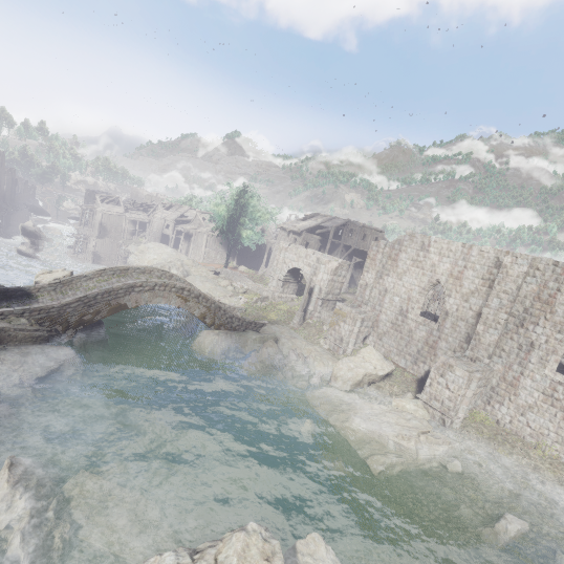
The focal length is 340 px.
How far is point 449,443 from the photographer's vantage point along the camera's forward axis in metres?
17.4

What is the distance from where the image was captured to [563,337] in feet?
59.8

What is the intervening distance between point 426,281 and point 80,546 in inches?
926

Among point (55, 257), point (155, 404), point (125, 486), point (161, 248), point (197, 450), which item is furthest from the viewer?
point (161, 248)

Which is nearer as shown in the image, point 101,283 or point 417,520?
point 417,520

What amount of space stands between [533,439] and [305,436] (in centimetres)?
1260

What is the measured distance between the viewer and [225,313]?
26526 millimetres

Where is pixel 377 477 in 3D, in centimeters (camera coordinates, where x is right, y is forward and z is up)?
(440, 1529, -904)

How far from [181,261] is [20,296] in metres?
25.3

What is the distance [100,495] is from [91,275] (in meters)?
16.0

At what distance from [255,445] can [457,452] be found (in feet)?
34.9

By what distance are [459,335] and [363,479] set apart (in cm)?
1202

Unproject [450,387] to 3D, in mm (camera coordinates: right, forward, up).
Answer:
(9636, 19444, -6108)

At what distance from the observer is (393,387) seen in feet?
74.5

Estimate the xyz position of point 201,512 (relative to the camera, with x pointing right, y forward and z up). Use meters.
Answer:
(-2.91, 11.68, -8.33)

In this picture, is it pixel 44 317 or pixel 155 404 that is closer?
pixel 155 404

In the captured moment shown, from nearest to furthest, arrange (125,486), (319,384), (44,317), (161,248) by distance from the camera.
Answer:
(125,486) < (44,317) < (319,384) < (161,248)

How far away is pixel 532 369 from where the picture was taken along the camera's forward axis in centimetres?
1909

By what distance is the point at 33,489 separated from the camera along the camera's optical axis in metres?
9.58

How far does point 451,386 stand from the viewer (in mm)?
19402

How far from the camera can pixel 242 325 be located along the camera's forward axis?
28.0 m

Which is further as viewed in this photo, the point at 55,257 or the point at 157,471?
the point at 55,257

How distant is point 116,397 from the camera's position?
16780mm
